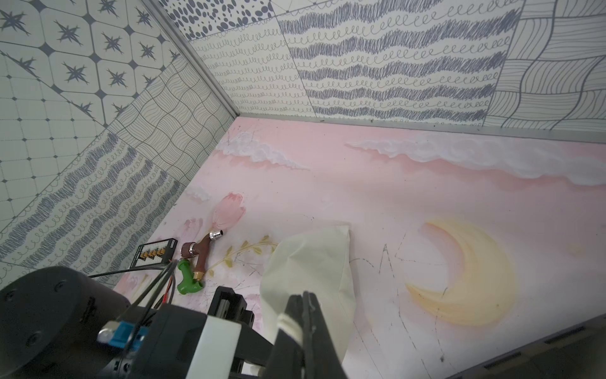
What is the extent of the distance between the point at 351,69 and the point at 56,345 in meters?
0.554

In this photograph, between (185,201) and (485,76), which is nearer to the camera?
(485,76)

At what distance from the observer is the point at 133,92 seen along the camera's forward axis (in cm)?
61.5

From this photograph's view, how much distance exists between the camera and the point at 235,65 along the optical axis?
0.666m

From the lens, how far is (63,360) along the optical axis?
129mm

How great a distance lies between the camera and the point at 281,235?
48.9 centimetres

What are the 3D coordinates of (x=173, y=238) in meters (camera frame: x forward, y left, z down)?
(0.604, 0.360, 0.143)

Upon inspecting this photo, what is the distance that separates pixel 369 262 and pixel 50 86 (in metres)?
0.792

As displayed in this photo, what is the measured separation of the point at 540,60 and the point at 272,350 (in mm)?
506

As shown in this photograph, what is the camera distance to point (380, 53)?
423 mm

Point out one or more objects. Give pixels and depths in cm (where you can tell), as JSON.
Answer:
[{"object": "metal spout", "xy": [201, 252], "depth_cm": 52.8}, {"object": "thin white cord", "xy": [288, 322]}, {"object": "pink painted desk", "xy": [394, 196], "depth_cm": 42.8}, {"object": "cream cloth soil bag", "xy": [311, 272]}, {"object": "green T-shaped plastic handle", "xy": [185, 285], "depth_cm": 49.2}]

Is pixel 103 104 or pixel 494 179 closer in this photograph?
pixel 494 179

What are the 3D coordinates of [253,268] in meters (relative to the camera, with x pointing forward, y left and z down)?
(0.471, 0.104, 0.173)

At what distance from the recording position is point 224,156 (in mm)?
742

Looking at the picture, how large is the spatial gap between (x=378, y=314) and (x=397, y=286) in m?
0.052

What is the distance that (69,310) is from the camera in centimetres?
12.8

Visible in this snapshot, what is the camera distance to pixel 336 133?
583mm

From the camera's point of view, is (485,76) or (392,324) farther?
(485,76)
